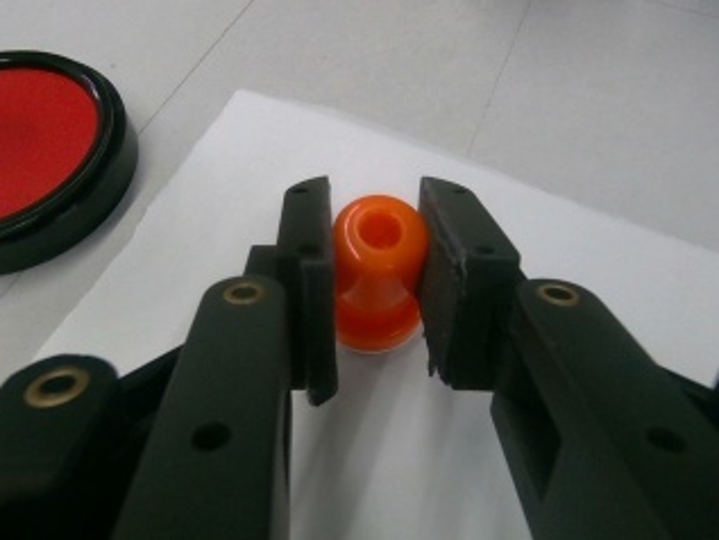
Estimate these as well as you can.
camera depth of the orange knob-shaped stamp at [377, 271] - 3.7 in.
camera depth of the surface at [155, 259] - 4.8 in.
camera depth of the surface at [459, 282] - 3.1 in.
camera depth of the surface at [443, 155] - 5.6 in.
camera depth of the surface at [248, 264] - 3.4 in.
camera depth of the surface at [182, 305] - 4.6 in.
